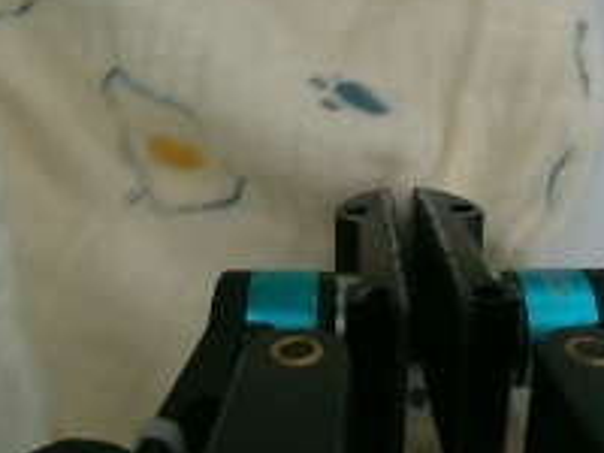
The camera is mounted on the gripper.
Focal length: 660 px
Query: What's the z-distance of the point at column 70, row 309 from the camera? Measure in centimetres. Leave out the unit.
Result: 9.9
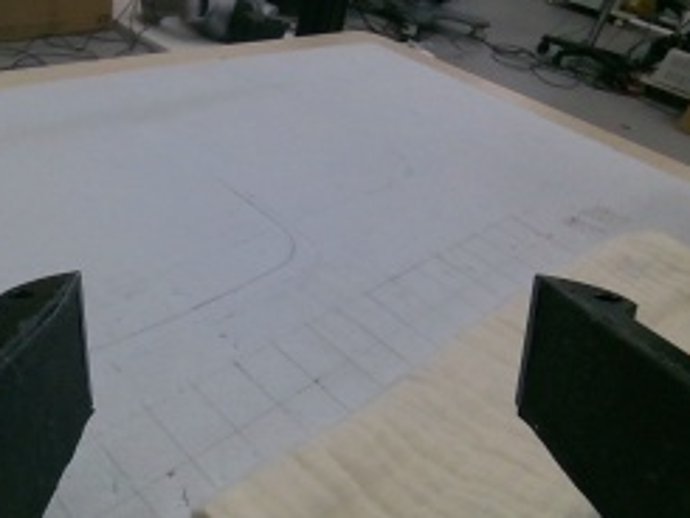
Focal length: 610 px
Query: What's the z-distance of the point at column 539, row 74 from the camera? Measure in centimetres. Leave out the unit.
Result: 318.4
